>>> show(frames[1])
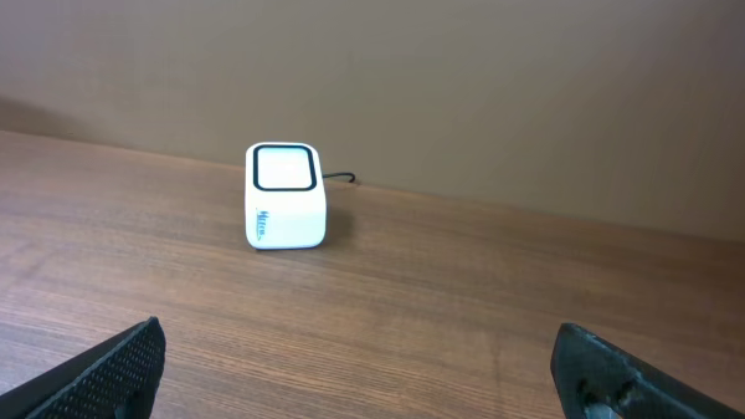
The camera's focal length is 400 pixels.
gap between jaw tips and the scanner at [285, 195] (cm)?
36.3 cm

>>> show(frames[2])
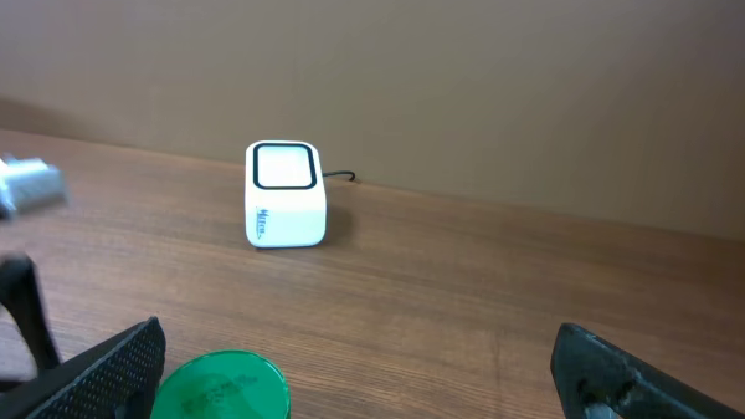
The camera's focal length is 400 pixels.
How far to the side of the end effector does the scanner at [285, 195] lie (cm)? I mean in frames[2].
8.2 cm left

